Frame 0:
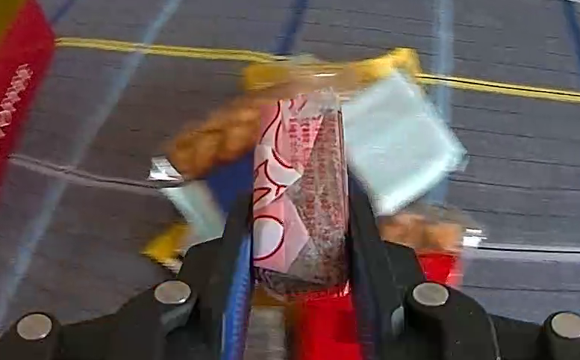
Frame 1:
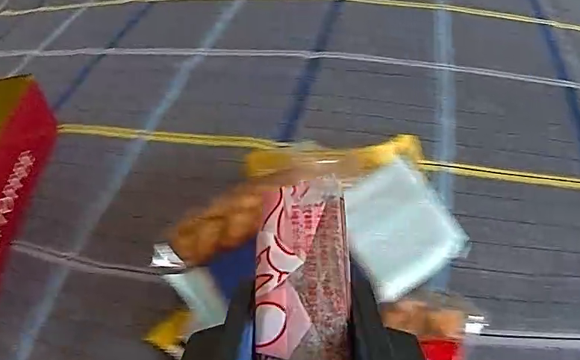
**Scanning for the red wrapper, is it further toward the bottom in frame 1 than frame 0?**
yes

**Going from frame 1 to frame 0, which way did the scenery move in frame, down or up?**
up

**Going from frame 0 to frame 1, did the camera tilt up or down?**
up

